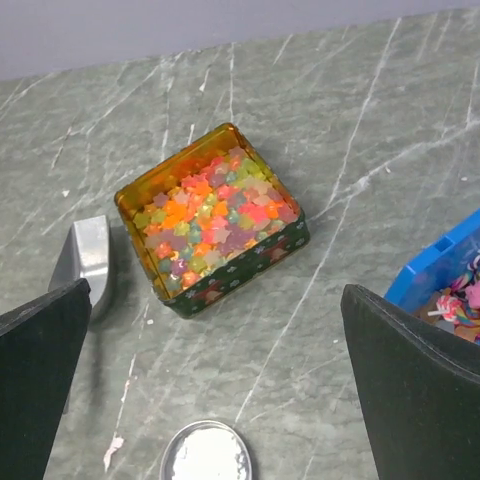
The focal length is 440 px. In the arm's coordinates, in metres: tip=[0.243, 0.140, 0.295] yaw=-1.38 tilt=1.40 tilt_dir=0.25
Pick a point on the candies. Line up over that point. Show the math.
Candies: at (218, 214)
Where the gripper would land: (329, 413)
Error right in the picture ~ -0.103 m
Error up in the picture ~ 0.222 m
Picture right, in the arm's axes = (cos(yaw), sin(yaw)) = (cos(-1.38), sin(-1.38)) = (0.190, -0.982)
Picture up, in the arm's axes = (-sin(yaw), cos(yaw)) = (0.982, 0.190)
Move = error right * picture right + error up * picture up = -0.103 * (0.190, -0.982) + 0.222 * (0.982, 0.190) = (0.198, 0.143) m
Goal = tip + move = (0.243, 0.140) + (0.198, 0.143) = (0.441, 0.283) m
Distance to move = sqrt(0.198**2 + 0.143**2) = 0.244 m
Lined up before the move (within 0.02 m)? 0.244 >= 0.02, so no
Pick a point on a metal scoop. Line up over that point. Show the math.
Metal scoop: at (89, 258)
Where the gripper would land: (329, 413)
Error right in the picture ~ -0.268 m
Error up in the picture ~ 0.186 m
Picture right, in the arm's axes = (cos(yaw), sin(yaw)) = (cos(-1.38), sin(-1.38)) = (0.190, -0.982)
Picture up, in the arm's axes = (-sin(yaw), cos(yaw)) = (0.982, 0.190)
Move = error right * picture right + error up * picture up = -0.268 * (0.190, -0.982) + 0.186 * (0.982, 0.190) = (0.132, 0.299) m
Goal = tip + move = (0.243, 0.140) + (0.132, 0.299) = (0.375, 0.439) m
Distance to move = sqrt(0.132**2 + 0.299**2) = 0.327 m
Lined up before the move (within 0.02 m)? 0.327 >= 0.02, so no
